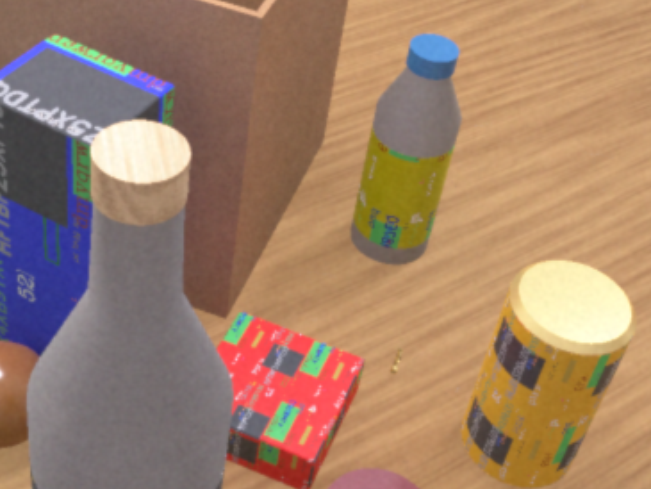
The z-distance from the camera to the box near [286, 398] is 62.4 centimeters.
The bottle near [129, 414] has a depth from the camera of 38.1 centimeters.
The distance from the camera to the spot at [594, 82] is 95.6 centimeters.
The distance from the camera to the spot at [498, 420] is 61.1 centimeters.
With the spot at [232, 423] set to zero depth, the spot at [341, 18] sits at 15.3 centimeters.
The direct distance between the spot at [594, 82] and the box near [286, 398] works out to 47.2 centimeters.
The estimated depth of the spot at [453, 370] from the camera is 69.7 centimeters.
